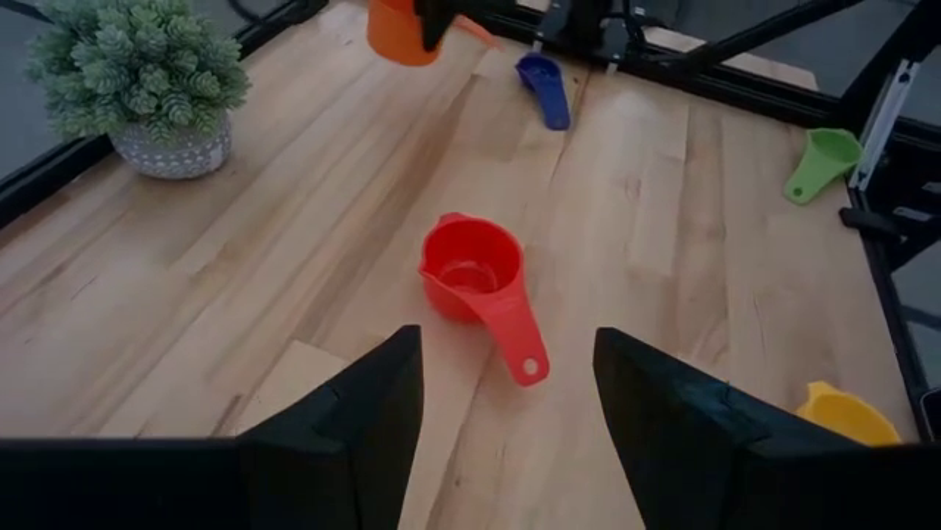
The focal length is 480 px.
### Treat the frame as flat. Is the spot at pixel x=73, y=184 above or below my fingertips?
Above.

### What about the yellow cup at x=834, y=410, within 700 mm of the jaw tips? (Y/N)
Y.

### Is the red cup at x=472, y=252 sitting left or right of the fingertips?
Left.

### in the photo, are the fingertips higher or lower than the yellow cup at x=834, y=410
Higher.

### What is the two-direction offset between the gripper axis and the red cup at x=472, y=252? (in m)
0.012 m left, 0.067 m down.

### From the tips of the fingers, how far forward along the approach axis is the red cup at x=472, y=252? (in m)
Around 0.283 m.

